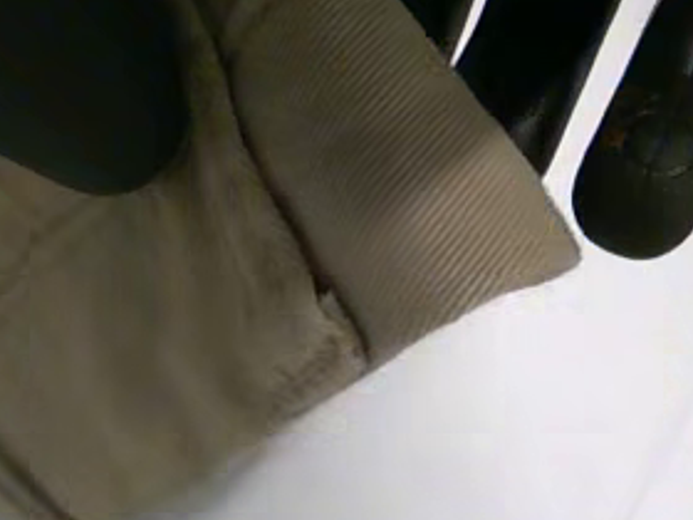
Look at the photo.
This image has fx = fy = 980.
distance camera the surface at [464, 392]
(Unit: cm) 31.6 cm
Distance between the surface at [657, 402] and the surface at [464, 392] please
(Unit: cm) 12.0 cm
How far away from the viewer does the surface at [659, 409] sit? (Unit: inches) 15.6 in
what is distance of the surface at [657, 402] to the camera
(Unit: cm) 39.7 cm
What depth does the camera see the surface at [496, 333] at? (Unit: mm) 339 mm
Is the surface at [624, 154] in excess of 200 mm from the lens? No
